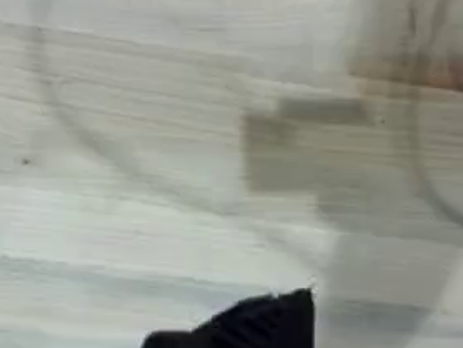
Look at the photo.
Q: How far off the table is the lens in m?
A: 0.343
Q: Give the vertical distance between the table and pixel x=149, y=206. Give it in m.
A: 0.000
